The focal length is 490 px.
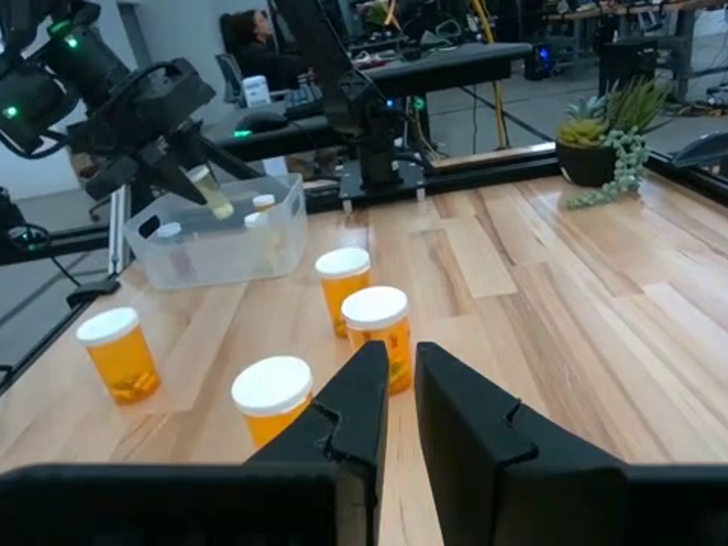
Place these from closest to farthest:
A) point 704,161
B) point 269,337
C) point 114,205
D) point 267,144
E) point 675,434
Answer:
point 675,434
point 269,337
point 704,161
point 114,205
point 267,144

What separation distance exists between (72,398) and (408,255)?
35.9 cm

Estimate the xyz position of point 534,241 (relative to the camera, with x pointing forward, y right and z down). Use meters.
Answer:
(0.541, 0.188, -0.034)

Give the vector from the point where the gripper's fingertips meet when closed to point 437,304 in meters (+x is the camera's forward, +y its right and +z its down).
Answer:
(0.348, 0.059, 0.010)

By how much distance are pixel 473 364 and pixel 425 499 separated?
4.84 inches

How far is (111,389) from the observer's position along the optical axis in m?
0.391

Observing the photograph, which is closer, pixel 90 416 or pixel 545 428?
pixel 545 428

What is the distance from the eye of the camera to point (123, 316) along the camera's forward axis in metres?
0.385

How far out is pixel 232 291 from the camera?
0.549 metres

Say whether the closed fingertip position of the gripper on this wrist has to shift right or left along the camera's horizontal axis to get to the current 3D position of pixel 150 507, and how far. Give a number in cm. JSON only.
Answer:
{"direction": "left", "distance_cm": 2.5}

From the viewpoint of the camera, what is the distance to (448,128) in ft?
10.193

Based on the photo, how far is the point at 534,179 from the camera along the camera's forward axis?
731mm

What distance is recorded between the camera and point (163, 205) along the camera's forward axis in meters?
0.648

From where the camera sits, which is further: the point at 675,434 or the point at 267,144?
the point at 267,144

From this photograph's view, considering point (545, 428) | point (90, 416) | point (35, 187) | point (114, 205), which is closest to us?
point (545, 428)

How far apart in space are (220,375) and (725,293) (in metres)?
0.421

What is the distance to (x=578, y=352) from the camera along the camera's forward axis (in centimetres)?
36.4

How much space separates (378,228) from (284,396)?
41.1 cm

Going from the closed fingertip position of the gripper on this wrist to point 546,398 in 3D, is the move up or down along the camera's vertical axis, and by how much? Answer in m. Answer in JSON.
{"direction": "down", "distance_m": 0.065}

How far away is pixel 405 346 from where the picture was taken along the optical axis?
0.342 m

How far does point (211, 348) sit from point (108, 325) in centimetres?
9.9

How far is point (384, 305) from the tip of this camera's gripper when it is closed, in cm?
22.5

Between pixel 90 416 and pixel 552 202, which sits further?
pixel 552 202

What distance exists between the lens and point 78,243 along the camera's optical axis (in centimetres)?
76.1

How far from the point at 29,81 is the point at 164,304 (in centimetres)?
25.0

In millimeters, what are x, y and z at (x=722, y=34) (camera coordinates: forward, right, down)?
(3764, 2757, -1835)

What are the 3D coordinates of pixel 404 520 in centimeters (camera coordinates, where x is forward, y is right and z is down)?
(26.7, 2.2, 13.6)
